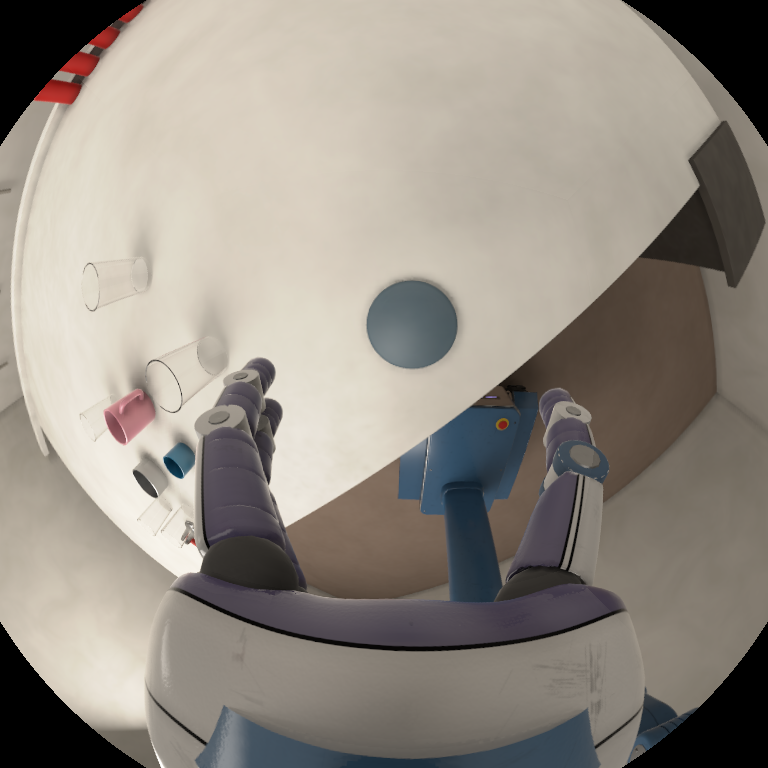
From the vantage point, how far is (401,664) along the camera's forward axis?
1.8 centimetres

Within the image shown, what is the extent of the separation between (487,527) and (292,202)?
0.99 m

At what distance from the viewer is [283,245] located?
0.28 m

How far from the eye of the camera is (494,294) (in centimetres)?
28.5

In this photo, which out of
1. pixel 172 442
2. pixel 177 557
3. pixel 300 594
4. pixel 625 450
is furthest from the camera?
pixel 625 450

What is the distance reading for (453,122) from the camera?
0.20 m

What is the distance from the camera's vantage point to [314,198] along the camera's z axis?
25.5 centimetres

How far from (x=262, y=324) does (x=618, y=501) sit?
7.384 feet

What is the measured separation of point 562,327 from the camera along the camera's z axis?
29.0cm

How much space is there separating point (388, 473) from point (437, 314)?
3.929 feet

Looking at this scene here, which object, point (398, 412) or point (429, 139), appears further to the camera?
point (398, 412)

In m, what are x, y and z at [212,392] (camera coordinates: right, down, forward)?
(-0.278, 0.014, 0.382)

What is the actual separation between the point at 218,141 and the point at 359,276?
297mm

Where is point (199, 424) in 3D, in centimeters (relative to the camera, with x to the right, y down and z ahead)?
(-5.6, 1.2, 6.9)

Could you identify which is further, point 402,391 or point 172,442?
point 172,442

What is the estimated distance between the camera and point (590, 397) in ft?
3.52

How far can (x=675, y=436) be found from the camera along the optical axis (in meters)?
1.11

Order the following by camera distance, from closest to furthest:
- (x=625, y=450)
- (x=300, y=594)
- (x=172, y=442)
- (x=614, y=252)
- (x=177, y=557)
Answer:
(x=300, y=594), (x=614, y=252), (x=172, y=442), (x=177, y=557), (x=625, y=450)

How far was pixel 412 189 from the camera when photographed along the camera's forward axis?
24.4 centimetres

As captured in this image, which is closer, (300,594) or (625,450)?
(300,594)

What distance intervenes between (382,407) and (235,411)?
0.950 ft

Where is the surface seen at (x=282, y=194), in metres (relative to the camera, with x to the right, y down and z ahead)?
(-0.121, -0.225, 0.253)

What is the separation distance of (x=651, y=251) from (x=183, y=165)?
101.5 cm
